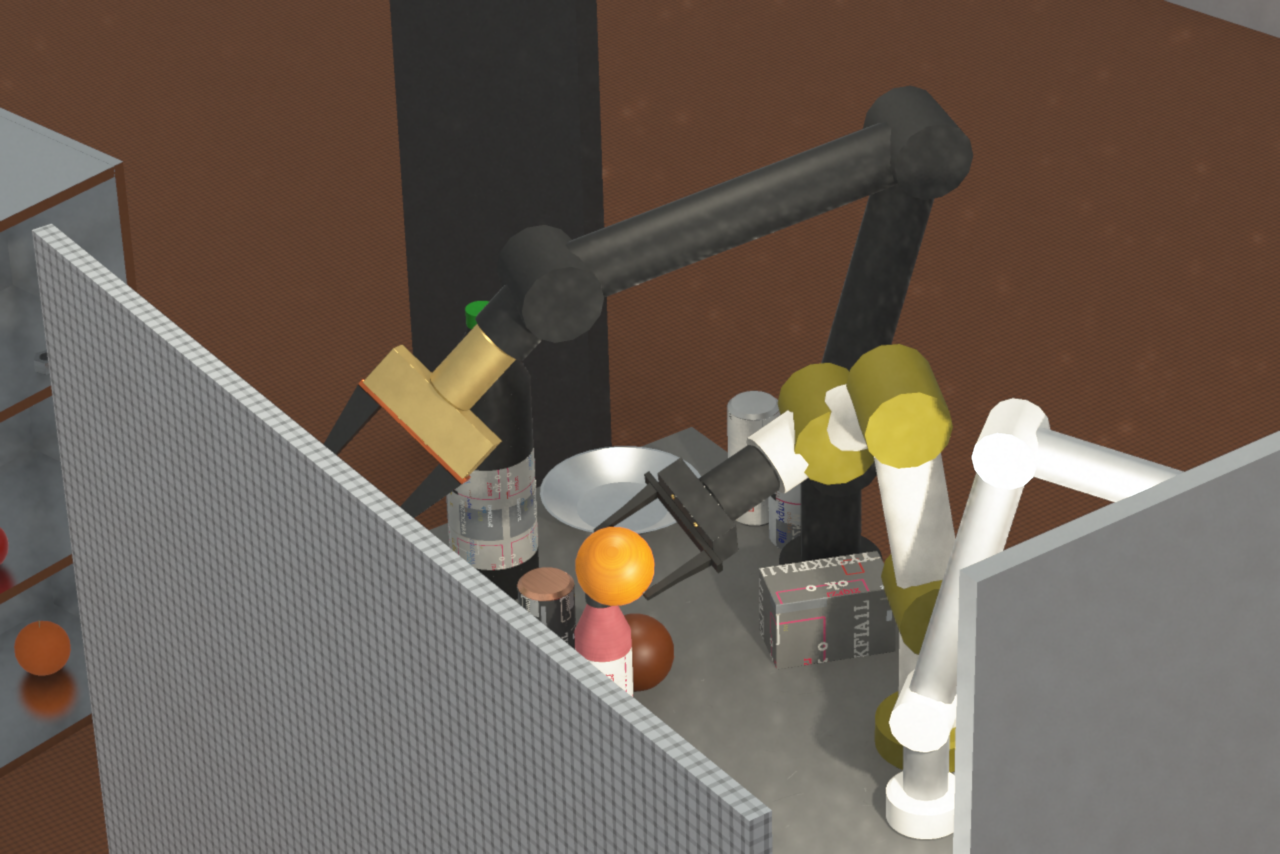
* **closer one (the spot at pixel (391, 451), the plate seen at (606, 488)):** the plate seen at (606, 488)
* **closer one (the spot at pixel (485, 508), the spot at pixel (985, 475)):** the spot at pixel (985, 475)
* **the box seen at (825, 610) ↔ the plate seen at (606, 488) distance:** 0.38 m
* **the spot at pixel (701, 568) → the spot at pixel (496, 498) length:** 0.37 m
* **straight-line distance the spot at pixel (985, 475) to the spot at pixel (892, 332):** 0.44 m
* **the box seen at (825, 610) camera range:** 3.63 m
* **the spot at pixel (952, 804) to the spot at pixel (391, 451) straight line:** 2.44 m
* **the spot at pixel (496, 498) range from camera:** 3.70 m
